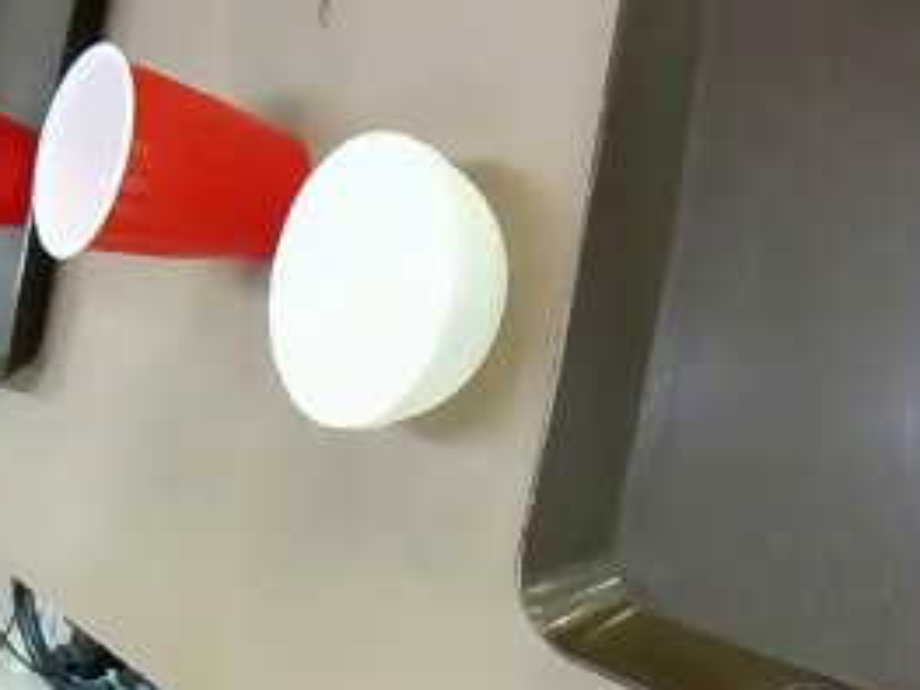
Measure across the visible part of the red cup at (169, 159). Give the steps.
Real span ≈ 7.7 cm
Edge pixels: (128, 254), (199, 94)
Span in the image = √((199 - 128)² + (254 - 94)²) = 175 px
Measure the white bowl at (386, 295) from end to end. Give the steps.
Real span ≈ 10.7 cm
Edge pixels: (388, 134), (388, 422)
Span in the image = 422 - 134 = 288 px
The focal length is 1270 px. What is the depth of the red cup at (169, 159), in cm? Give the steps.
Depth = focal length × real span / span in the image = 1270 × 7.7 / 175 = 55.9 cm
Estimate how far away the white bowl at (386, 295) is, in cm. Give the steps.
Depth = focal length × real span / span in the image = 1270 × 10.7 / 288 = 47.2 cm
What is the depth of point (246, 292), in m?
0.626
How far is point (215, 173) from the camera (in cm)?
55.2
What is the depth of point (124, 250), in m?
0.558
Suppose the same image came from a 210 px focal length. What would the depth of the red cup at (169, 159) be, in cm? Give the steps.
Depth = focal length × real span / span in the image = 210 × 7.7 / 175 = 9.2 cm
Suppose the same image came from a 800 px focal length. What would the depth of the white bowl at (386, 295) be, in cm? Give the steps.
Depth = focal length × real span / span in the image = 800 × 10.7 / 288 = 29.7 cm
